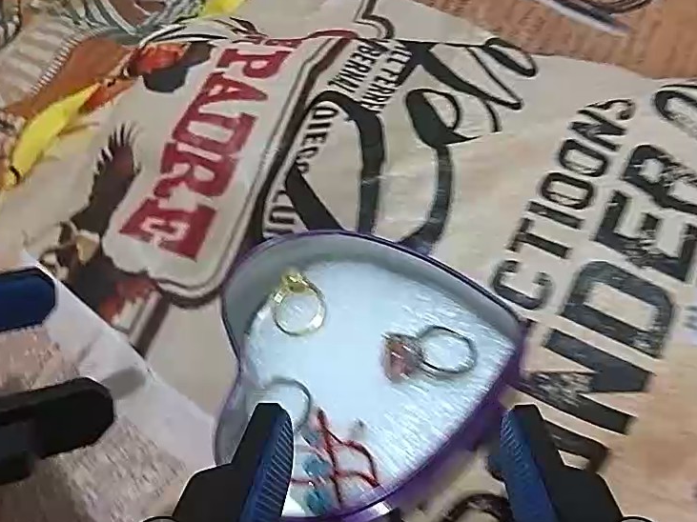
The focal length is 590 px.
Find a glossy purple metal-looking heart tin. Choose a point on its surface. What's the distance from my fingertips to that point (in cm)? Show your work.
Where the fingertips would meet: at (393, 440), depth ≈ 12.9 cm
Glossy purple metal-looking heart tin: at (507, 372), depth ≈ 17.0 cm
Ahead = object depth - fingertip depth = 17.0 - 12.9 = 4.1 cm
Right of the fingertips ≈ 3.4 cm
Down from the fingertips ≈ -0.8 cm
Total distance = sqrt(ahead^2 + right^2 + down^2) = sqrt(4.1^2 + 3.4^2 + (-0.8)^2) = 5.4 cm
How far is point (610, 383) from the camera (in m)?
0.195
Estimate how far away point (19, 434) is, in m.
0.105
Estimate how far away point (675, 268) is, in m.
0.208
